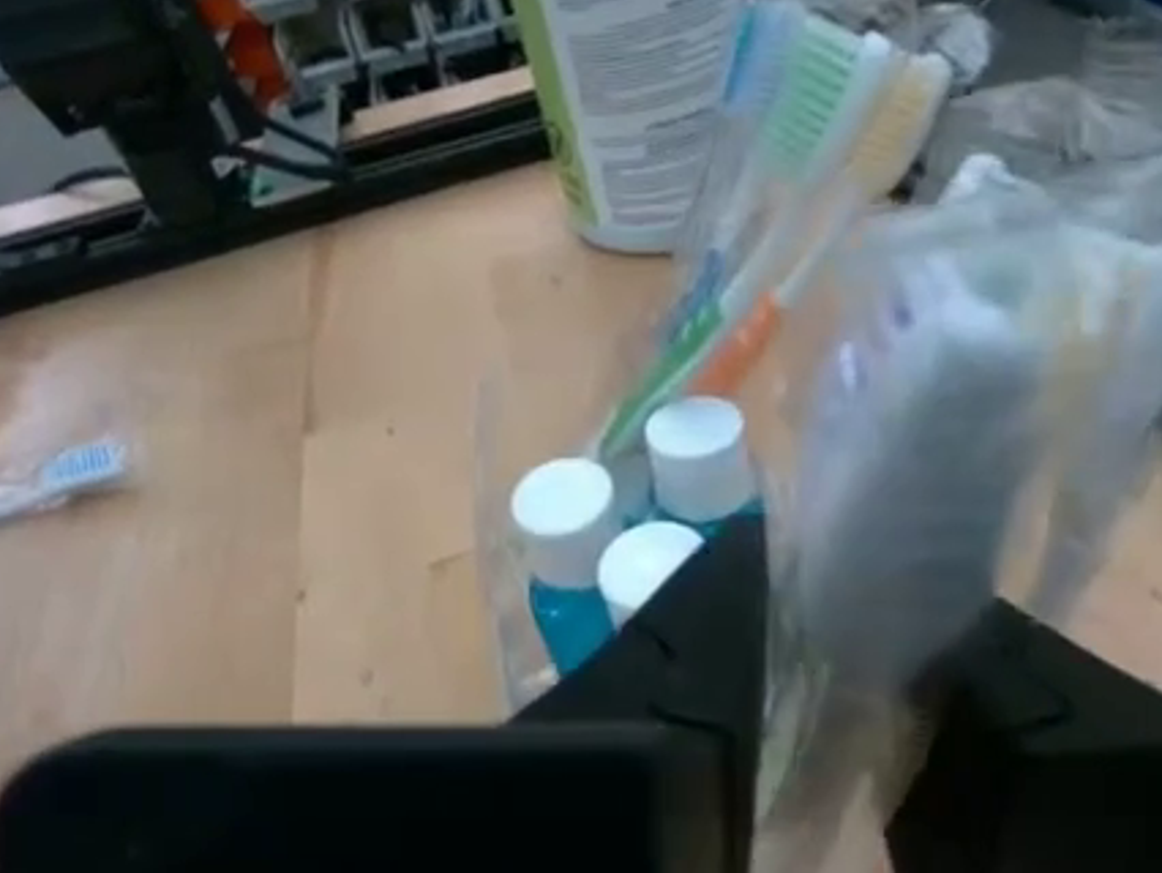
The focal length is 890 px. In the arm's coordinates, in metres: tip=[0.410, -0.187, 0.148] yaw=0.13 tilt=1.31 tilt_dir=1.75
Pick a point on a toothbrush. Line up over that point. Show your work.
Toothbrush: at (88, 467)
Where the gripper would land: below the picture
Offset right in the picture ≈ -0.293 m
Offset up in the picture ≈ 0.200 m
Picture right, in the arm's axes = (cos(yaw), sin(yaw)) = (cos(0.13), sin(0.13)) = (0.992, 0.130)
Picture up, in the arm's axes = (-sin(yaw), cos(yaw)) = (-0.130, 0.992)
Move = offset right × picture right + offset up × picture up = -0.293 × (0.992, 0.130) + 0.200 × (-0.130, 0.992) = (-0.317, 0.160) m
Target = tip + move = (0.410, -0.187) + (-0.317, 0.160) = (0.093, -0.027) m
Distance to move = √((-0.317)² + 0.160²) = 0.355 m
Lined up to begin with (within 0.02 m)? 0.355 ≥ 0.02, so no
